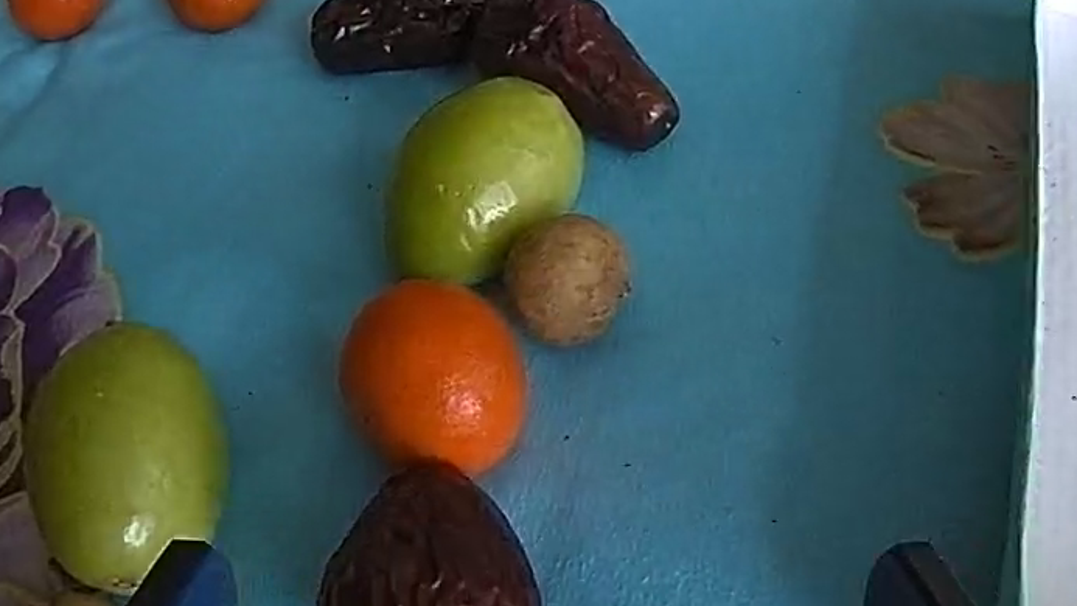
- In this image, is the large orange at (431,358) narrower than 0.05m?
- Yes.
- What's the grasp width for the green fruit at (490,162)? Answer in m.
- I'd put it at 0.032m.
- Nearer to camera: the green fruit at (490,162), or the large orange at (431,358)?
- It's the large orange.
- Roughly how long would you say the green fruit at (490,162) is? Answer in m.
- 0.047m or so.
